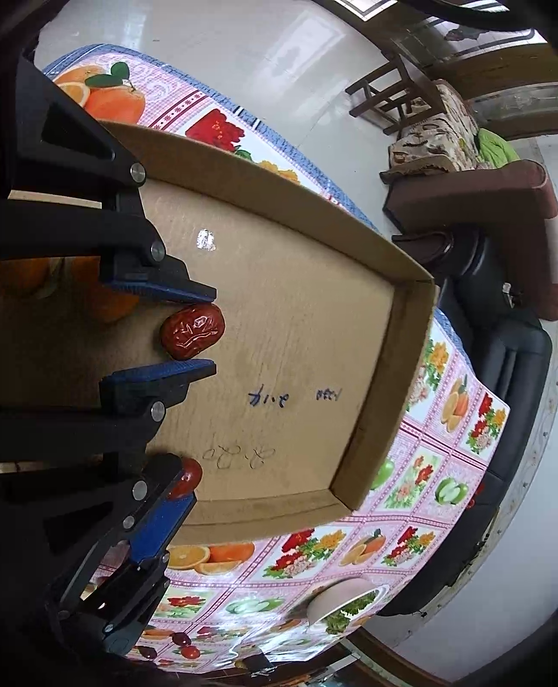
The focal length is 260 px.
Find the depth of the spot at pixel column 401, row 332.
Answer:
19.0 cm
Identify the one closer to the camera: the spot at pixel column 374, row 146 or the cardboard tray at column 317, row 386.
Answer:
the cardboard tray at column 317, row 386
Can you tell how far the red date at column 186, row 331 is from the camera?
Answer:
11.0 cm
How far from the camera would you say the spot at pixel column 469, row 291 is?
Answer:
89.8 cm
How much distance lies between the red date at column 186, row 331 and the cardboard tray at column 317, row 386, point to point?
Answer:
10.3 cm
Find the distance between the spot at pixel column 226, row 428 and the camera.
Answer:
15.2 cm
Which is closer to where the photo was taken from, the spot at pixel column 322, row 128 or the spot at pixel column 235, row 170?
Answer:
the spot at pixel column 235, row 170
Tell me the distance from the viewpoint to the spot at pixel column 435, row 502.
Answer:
30.0 cm
